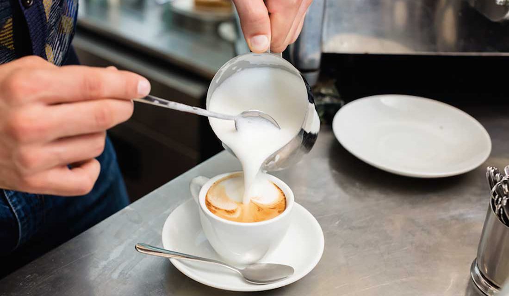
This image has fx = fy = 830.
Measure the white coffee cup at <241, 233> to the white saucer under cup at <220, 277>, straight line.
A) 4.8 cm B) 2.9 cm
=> A)
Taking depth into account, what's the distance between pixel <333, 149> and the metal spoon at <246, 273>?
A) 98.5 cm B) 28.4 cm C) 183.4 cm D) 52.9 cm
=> B)
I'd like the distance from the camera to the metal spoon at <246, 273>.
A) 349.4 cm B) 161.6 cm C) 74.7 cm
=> C)
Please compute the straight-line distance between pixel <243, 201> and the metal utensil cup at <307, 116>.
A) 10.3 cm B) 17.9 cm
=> A)
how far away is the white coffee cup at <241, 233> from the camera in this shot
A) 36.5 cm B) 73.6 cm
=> B)
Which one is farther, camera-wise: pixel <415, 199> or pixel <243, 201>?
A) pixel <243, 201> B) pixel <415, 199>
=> B)
